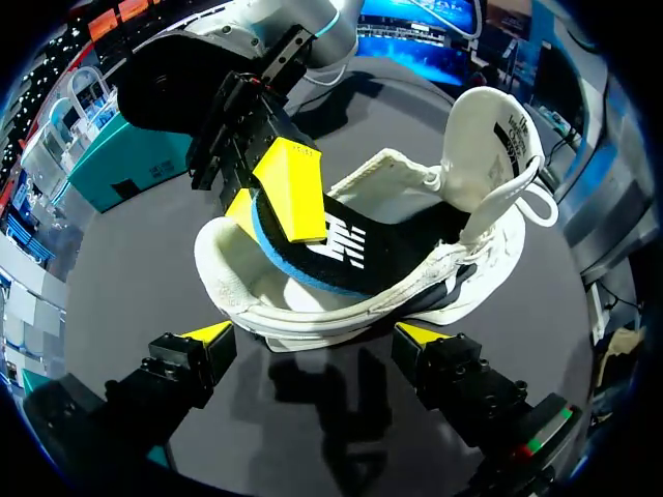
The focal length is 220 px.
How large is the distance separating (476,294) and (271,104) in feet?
0.630

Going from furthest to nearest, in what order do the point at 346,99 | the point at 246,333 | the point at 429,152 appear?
1. the point at 346,99
2. the point at 429,152
3. the point at 246,333

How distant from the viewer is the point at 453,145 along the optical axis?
0.311ft

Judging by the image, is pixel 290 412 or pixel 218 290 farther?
pixel 290 412

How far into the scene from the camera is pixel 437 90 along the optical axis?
1.368 ft

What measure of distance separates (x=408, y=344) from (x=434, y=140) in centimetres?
33.6

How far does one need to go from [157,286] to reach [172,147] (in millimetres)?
220

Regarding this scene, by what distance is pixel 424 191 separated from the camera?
134 mm

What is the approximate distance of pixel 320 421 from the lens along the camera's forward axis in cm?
14.1

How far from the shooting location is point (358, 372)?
16.1 cm

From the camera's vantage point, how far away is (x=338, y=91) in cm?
40.7

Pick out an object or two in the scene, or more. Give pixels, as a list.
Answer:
- insole (363,260)

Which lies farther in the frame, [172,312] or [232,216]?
[172,312]

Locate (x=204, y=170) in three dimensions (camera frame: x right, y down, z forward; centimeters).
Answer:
(-8.7, -5.6, 13.4)

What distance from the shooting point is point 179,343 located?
2.39 inches

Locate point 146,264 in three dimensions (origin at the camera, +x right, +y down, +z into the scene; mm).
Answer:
(-246, 23, 229)

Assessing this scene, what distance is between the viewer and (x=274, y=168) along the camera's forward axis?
80mm

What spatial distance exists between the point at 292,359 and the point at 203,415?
11.7 centimetres
